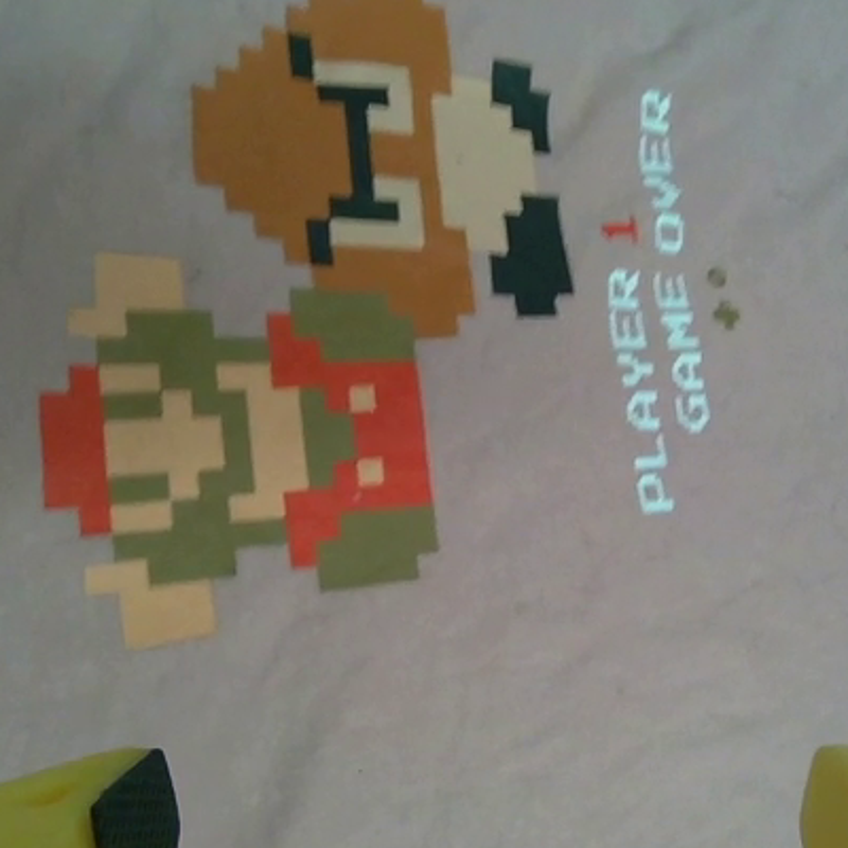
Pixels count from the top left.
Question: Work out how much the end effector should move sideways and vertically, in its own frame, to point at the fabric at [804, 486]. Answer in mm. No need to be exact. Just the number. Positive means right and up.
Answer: 114, -58

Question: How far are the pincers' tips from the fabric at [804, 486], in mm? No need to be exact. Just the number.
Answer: 234

